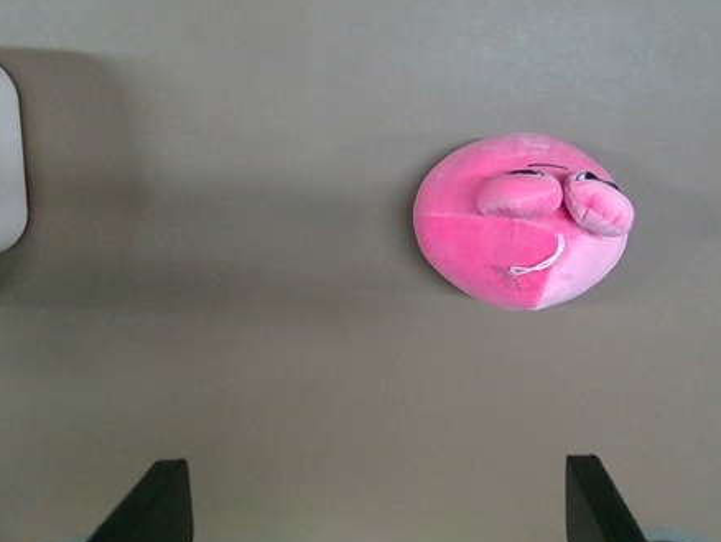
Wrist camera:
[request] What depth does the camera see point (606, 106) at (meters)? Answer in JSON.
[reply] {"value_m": 0.583}
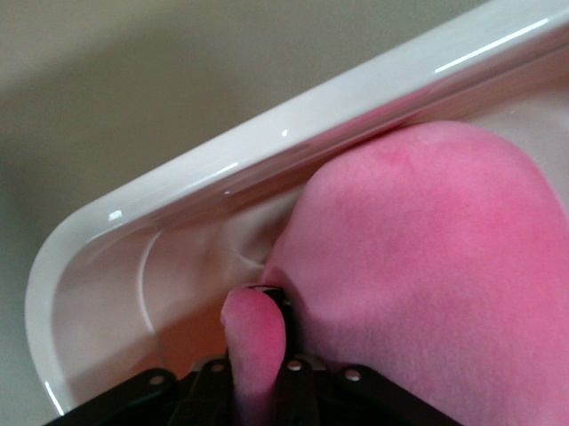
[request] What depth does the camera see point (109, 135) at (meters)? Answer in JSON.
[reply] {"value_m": 0.256}
